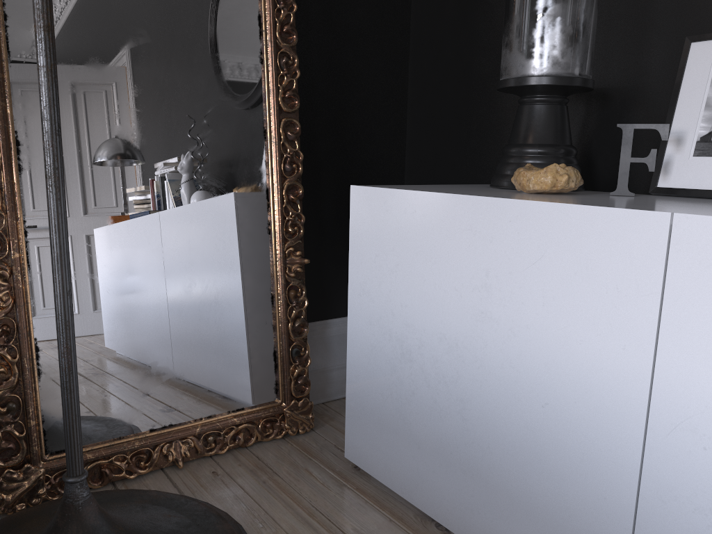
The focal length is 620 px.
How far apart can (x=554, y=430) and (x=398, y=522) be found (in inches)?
23.9

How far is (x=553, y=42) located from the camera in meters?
1.62

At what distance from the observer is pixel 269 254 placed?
2.07 metres

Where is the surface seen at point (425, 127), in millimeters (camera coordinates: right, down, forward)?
(275, -598, 2428)

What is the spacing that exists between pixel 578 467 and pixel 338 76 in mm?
1633

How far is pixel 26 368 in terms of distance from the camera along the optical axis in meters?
1.64

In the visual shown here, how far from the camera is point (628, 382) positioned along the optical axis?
43.9 inches

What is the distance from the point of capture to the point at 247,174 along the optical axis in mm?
1996

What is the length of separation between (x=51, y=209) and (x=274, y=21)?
1.10 metres

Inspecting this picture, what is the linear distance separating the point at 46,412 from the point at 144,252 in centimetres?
52

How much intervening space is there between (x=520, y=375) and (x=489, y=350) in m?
0.09

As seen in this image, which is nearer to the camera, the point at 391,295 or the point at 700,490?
the point at 700,490

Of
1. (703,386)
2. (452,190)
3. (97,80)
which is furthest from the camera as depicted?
(97,80)

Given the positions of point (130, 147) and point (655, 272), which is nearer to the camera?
point (655, 272)

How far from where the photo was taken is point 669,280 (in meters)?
1.04

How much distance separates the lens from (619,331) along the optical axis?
112cm

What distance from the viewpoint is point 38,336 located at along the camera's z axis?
1.68 meters

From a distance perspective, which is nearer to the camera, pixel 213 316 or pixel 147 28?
pixel 147 28

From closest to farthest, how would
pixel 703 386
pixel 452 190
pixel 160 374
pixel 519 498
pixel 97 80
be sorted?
pixel 703 386
pixel 519 498
pixel 452 190
pixel 97 80
pixel 160 374

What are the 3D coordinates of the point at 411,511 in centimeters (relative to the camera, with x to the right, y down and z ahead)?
(15, 65, 172)

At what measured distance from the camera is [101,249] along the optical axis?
68.9 inches

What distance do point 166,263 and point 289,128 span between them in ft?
2.00

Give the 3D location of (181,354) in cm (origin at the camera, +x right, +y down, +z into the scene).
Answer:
(-54, 23, 191)
